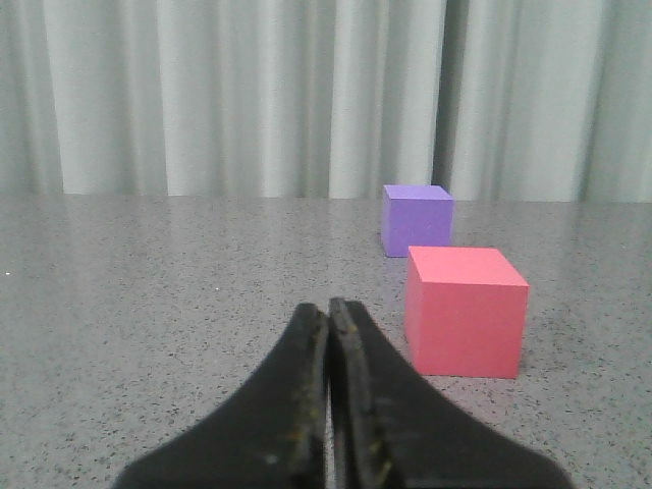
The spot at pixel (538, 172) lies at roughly 0.717 m from the camera.
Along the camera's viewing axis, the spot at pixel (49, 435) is 0.244 m out.
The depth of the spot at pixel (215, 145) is 0.714 m.
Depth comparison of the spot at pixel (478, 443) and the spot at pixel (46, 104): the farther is the spot at pixel (46, 104).
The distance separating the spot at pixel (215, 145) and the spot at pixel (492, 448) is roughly 0.690 m.
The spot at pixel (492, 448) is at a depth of 0.063 m.
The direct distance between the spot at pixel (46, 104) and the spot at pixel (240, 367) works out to 0.556 m.
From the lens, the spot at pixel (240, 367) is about 0.302 m away.
